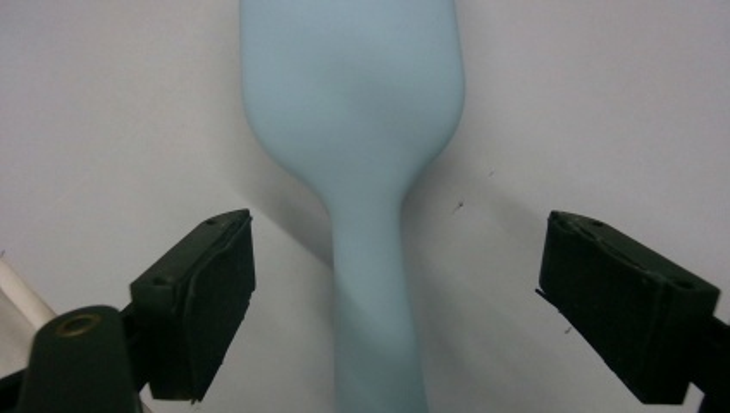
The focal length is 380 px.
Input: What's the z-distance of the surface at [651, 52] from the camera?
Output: about 157 millimetres
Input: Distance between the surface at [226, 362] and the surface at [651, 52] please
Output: about 208 millimetres
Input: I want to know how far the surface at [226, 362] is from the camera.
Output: about 128 millimetres
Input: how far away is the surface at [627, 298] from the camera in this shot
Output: about 69 millimetres
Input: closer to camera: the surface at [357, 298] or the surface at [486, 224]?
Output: the surface at [357, 298]
